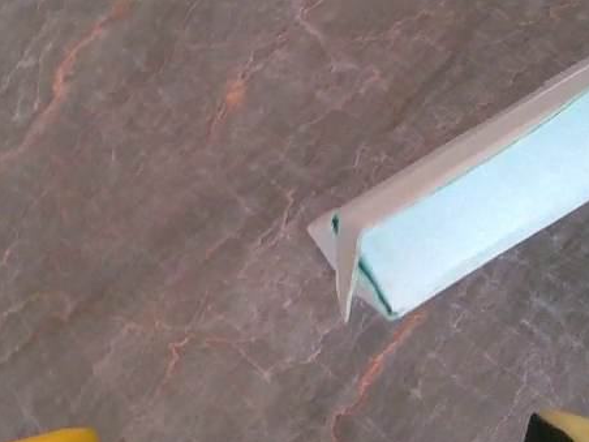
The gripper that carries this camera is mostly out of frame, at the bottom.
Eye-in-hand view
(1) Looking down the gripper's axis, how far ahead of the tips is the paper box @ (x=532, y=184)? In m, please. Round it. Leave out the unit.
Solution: 0.10
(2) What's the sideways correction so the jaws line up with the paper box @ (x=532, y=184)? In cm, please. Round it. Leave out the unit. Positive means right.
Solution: 7
